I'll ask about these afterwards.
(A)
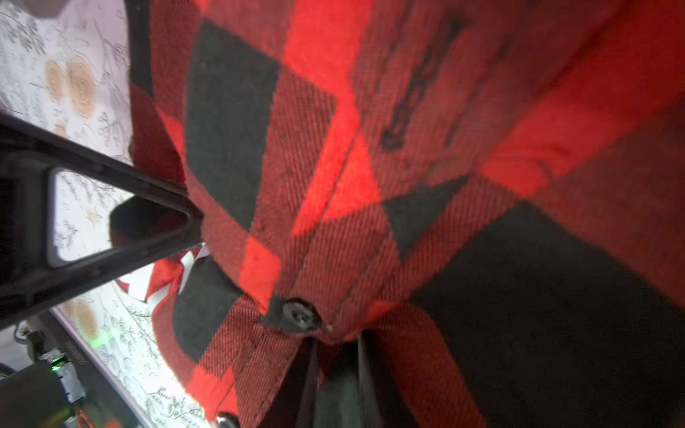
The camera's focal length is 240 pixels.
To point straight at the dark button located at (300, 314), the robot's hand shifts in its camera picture up.
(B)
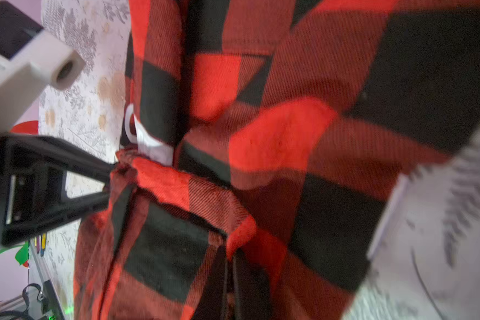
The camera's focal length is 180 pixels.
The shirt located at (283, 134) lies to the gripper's right.
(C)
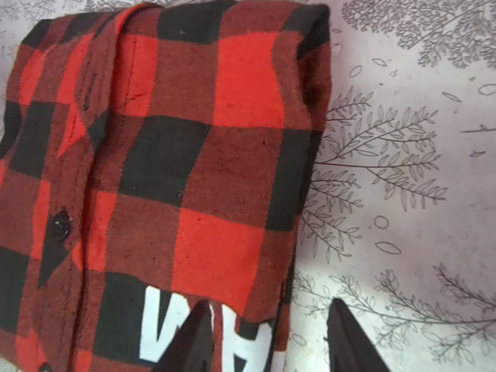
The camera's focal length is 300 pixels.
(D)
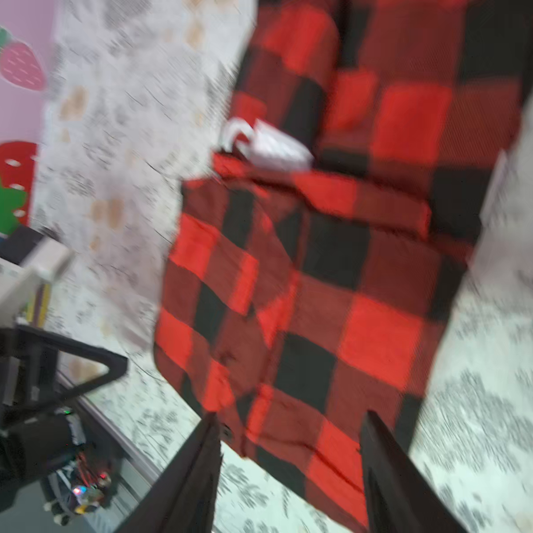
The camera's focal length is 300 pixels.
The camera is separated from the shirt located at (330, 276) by eighteen centimetres.
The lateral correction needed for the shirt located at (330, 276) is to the right.
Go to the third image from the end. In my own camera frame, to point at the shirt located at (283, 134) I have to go up.
